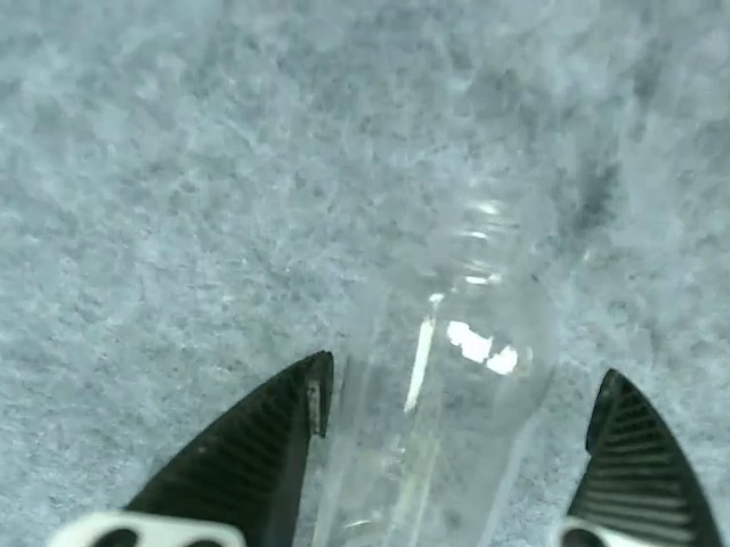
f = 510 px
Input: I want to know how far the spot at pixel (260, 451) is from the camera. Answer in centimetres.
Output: That's 9.3 cm.
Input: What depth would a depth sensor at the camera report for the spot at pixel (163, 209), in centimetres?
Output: The camera is 11.7 cm from the spot at pixel (163, 209).
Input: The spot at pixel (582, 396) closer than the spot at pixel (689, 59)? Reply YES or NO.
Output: NO
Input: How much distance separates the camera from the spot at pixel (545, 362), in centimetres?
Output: Approximately 13.2 cm.
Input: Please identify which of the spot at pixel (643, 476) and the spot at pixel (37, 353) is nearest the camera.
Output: The nearer one is the spot at pixel (643, 476).
